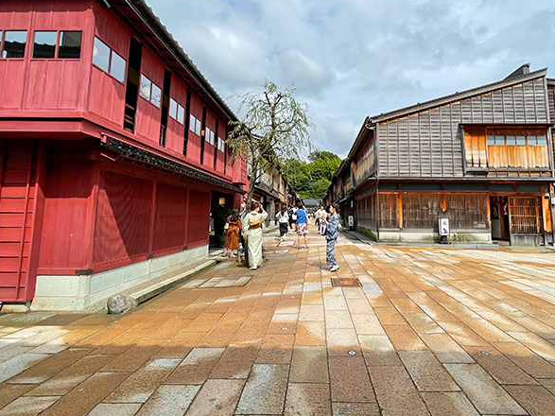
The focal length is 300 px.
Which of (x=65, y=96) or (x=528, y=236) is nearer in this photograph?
(x=65, y=96)

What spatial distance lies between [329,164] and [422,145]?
50632mm

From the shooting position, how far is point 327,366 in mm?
3565

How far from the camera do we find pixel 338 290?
22.1 ft

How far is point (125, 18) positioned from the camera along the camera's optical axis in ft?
23.7

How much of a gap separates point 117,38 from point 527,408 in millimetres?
9310

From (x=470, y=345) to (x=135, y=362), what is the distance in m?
4.17

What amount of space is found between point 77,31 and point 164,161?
3090 mm

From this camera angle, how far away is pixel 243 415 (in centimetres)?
284

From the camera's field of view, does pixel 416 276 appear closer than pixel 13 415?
No

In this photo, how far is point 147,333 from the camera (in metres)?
4.97

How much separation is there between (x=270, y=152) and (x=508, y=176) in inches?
517

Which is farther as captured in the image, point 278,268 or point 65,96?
point 278,268

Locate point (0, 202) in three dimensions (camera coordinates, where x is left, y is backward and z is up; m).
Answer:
(5.27, -6.53, 0.16)

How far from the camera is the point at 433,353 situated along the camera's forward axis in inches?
146

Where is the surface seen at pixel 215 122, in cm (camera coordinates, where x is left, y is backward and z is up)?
(274, -1391, 396)

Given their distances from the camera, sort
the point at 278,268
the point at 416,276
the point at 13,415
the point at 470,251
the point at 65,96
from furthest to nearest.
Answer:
the point at 470,251 > the point at 278,268 > the point at 416,276 > the point at 65,96 > the point at 13,415

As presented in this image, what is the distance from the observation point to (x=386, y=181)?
15708 millimetres

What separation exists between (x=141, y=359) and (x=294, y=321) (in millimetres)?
2132

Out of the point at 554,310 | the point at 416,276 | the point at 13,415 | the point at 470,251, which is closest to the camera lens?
the point at 13,415

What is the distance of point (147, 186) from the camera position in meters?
8.37

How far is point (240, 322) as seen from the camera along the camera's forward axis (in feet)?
16.9

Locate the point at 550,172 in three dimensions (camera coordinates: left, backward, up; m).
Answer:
(-14.52, -14.44, 1.88)
